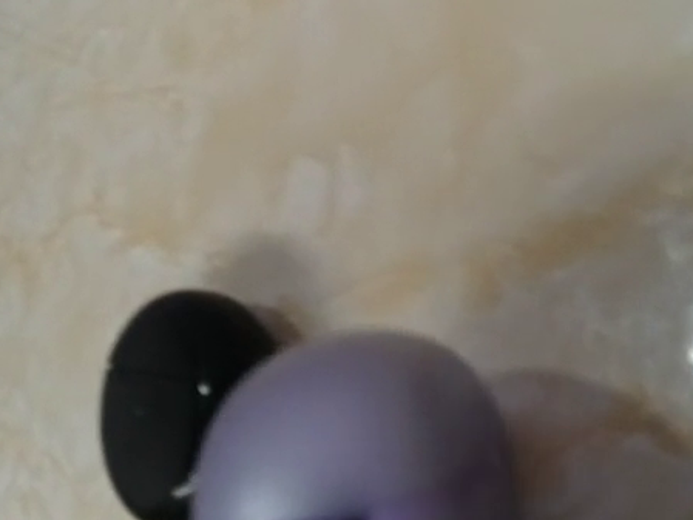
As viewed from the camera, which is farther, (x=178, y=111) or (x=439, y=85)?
(x=178, y=111)

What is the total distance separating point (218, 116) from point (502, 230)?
0.089 m

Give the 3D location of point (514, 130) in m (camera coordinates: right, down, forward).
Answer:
(0.029, -0.022, 0.131)

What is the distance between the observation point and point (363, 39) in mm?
161

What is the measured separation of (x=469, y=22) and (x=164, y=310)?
8.1 cm

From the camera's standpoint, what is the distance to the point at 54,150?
0.251 meters

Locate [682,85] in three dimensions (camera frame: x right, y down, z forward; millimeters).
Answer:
(51, -26, 112)

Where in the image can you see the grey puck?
(355, 483)

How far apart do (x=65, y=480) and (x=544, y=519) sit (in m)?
0.142

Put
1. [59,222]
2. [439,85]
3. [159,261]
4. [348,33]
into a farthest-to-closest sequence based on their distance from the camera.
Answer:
1. [59,222]
2. [159,261]
3. [348,33]
4. [439,85]

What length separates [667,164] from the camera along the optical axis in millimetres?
111

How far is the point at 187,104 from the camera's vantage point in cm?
20.1

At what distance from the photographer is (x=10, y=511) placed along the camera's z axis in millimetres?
224

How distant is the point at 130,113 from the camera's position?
8.68 inches

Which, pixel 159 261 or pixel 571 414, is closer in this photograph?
pixel 571 414

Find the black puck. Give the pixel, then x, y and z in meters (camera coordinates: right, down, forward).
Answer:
(170,406), at (-0.033, 0.028, 0.146)

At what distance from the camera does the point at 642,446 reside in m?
0.105

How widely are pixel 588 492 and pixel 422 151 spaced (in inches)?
2.66

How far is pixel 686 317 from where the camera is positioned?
0.105 meters
